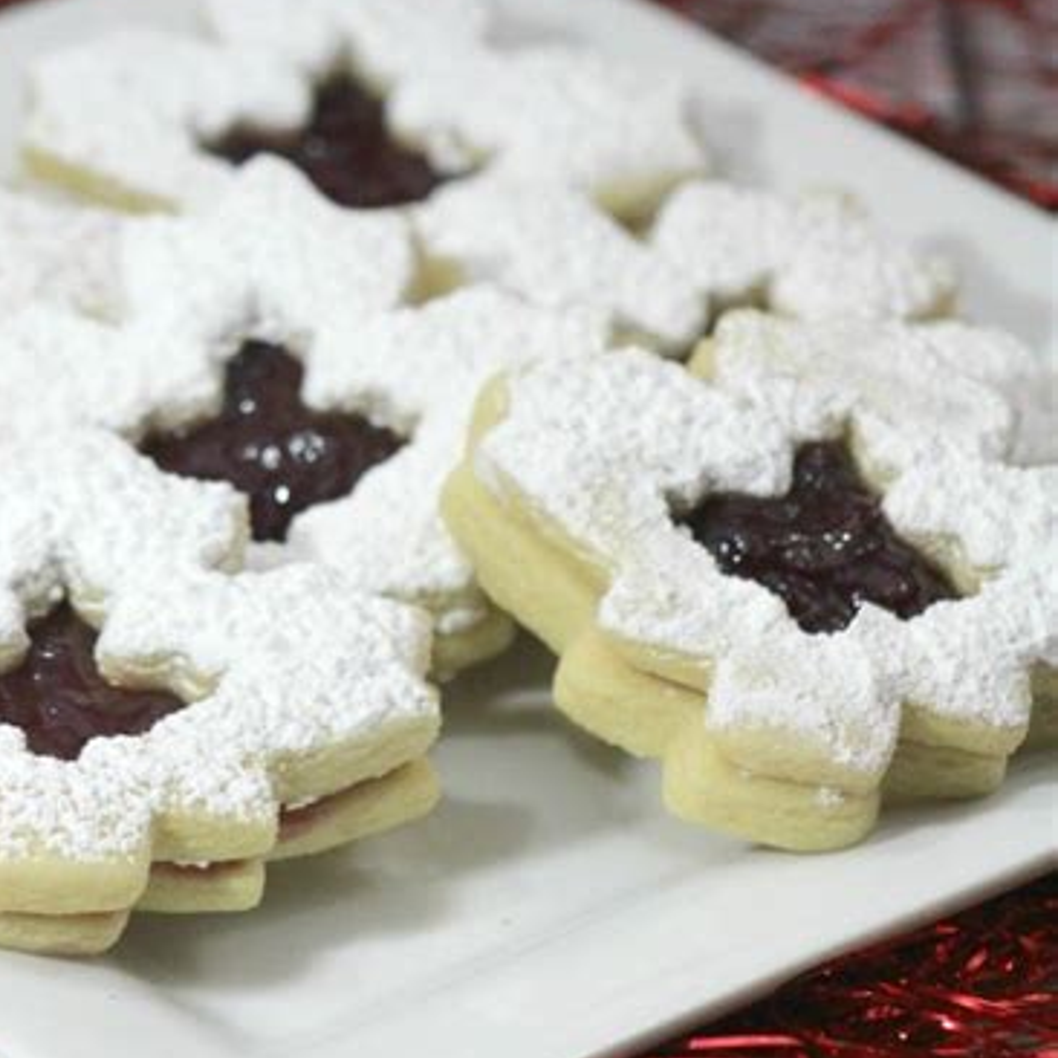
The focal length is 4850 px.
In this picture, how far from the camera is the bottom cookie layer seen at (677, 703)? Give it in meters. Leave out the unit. 0.465
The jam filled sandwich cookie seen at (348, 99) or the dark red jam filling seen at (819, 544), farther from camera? jam filled sandwich cookie
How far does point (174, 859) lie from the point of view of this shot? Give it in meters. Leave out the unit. 0.448
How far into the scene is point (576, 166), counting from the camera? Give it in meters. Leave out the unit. 0.544
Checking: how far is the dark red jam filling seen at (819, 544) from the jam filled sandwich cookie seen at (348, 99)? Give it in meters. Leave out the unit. 0.112
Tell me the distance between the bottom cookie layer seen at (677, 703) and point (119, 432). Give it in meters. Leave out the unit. 0.067
